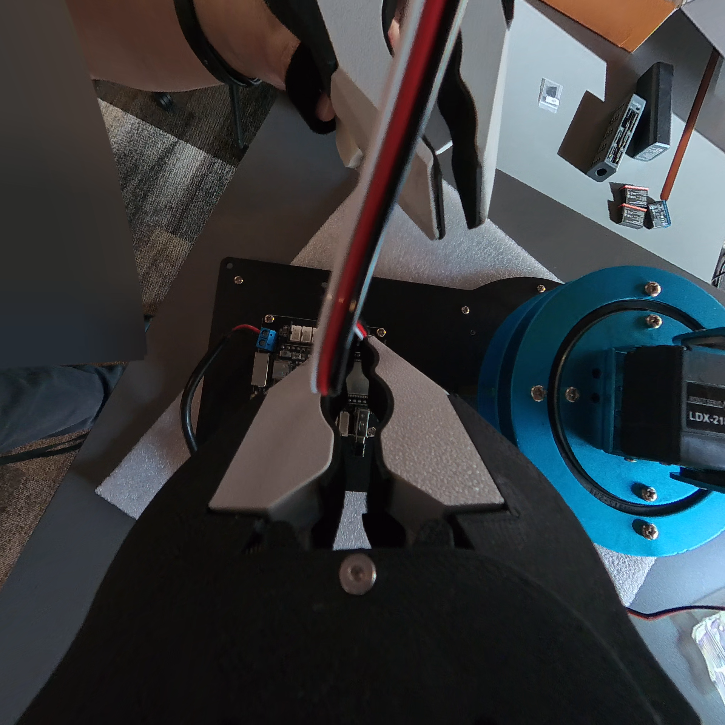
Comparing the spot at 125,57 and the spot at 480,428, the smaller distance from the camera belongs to the spot at 480,428.
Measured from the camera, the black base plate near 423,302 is 0.19m away.
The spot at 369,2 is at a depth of 0.10m.
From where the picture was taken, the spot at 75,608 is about 0.17m away.
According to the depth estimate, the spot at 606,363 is 0.13m from the camera.
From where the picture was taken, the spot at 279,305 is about 0.18m away.
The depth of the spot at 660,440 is 0.10m.
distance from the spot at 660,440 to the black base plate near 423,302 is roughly 0.13m
